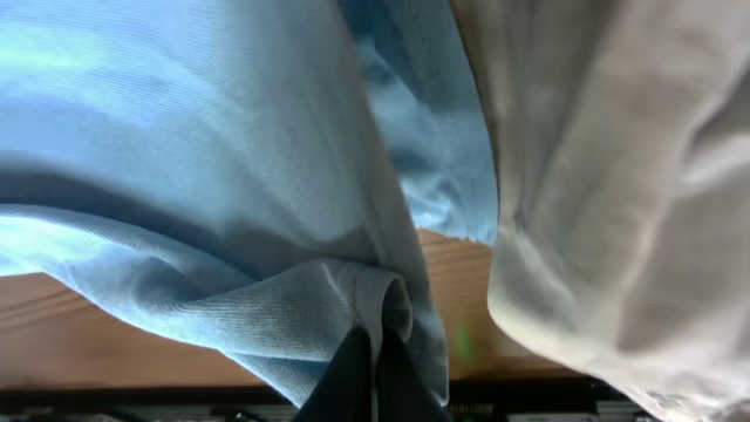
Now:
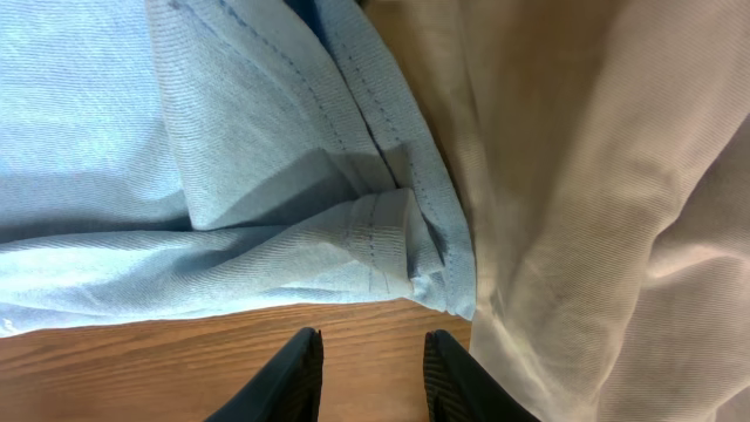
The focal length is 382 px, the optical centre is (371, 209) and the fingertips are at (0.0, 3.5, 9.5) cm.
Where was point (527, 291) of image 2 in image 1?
[556, 188]
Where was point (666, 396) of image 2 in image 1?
[694, 295]
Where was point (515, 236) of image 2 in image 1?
[545, 129]
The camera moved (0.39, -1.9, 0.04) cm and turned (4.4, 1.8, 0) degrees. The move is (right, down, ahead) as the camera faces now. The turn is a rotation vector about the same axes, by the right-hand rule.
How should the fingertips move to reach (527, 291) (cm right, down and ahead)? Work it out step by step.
Match in image 1: (556, 188)
Lens distortion: small
Without the rotation = (556, 188) rotated by (-4.4, -1.8, 0) degrees = (541, 217)
Shift in y = 217 - 291 = -74 px
Pixels from centre = 217 - 209 = 8 px
Depth = (focal length · move down - pixels from centre · move ahead) / shift = (382 · (-1.9) - 8 · 0.04) / (-74) = (-725.8 - 0.32) / (-74) = -726.12 / (-74) = 9.8 cm
Right of the camera = (x - centre x) · depth / focal length = (527 - 371) · 9.8 / 382 = 4.0 cm
Down from the camera = (y - centre y) · depth / focal length = (291 - 209) · 9.8 / 382 = 2.1 cm
Offset = (right, down, depth) - fingertips = (4.0, 2.1, 9.8) - (0.0, 3.5, 9.5) = (4.0, -1.4, 0.3) cm
Between the fingers? maybe
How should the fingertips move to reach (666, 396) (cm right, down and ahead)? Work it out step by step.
Match in image 1: (694, 295)
Lens distortion: small
Without the rotation = (694, 295) rotated by (-4.4, -1.8, 0) degrees = (680, 324)
Shift in y = 324 - 396 = -72 px
Pixels from centre = 324 - 209 = 115 px
Depth = (focal length · move down - pixels from centre · move ahead) / shift = (382 · (-1.9) - 115 · 0.04) / (-72) = (-725.8 - 4.6) / (-72) = -730.4 / (-72) = 10.1 cm
Right of the camera ≈ 7.9 cm
Down from the camera ≈ 5.0 cm
Offset = (right, down, depth) - fingertips = (7.9, 5.0, 10.1) - (0.0, 3.5, 9.5) = (7.9, 1.5, 0.6) cm
Between the fingers? no
